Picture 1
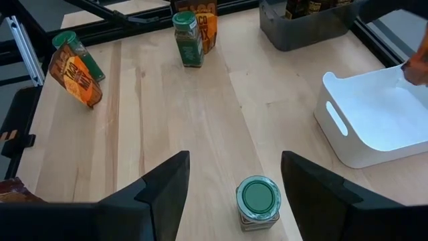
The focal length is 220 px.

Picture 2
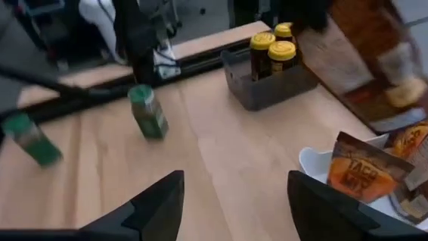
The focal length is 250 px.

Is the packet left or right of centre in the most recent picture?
Right.
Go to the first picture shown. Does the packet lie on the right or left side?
Left.
